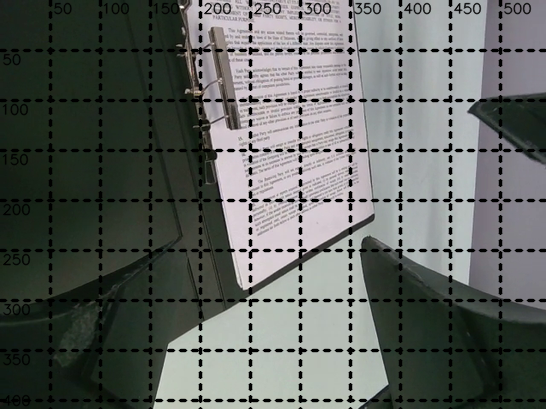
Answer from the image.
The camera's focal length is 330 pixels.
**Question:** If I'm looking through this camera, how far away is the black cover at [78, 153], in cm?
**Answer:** 19.0 cm

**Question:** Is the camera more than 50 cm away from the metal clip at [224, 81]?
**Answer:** no

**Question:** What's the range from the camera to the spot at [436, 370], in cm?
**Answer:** 8.2 cm

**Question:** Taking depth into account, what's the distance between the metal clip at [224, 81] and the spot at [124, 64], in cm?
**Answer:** 6.5 cm

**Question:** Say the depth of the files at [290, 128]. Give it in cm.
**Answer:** 30.7 cm

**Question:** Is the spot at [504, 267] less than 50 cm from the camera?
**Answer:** no

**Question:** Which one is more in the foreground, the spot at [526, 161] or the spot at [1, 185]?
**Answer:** the spot at [1, 185]

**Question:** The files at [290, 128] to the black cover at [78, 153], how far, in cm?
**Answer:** 17.8 cm

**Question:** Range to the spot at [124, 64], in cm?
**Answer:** 20.4 cm

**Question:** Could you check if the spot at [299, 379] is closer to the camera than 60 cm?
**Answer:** yes

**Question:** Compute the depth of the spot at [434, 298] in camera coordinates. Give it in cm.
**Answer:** 8.3 cm

